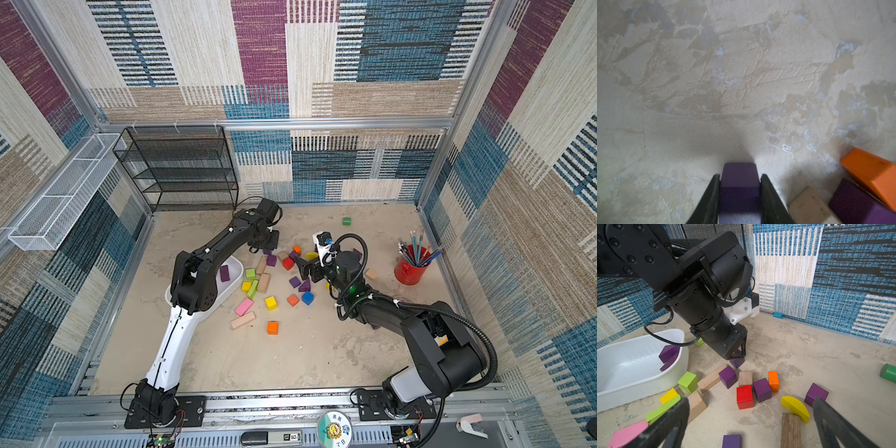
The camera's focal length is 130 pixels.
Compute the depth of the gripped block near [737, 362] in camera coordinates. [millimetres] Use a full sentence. By my estimate, the gripped block near [737, 362] is 326 mm from the camera.
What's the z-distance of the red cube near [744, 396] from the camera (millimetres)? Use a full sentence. The red cube near [744, 396] appears at a camera distance of 244 mm.
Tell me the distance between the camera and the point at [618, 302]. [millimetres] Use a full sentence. The camera sees the point at [618, 302] at a depth of 541 mm.
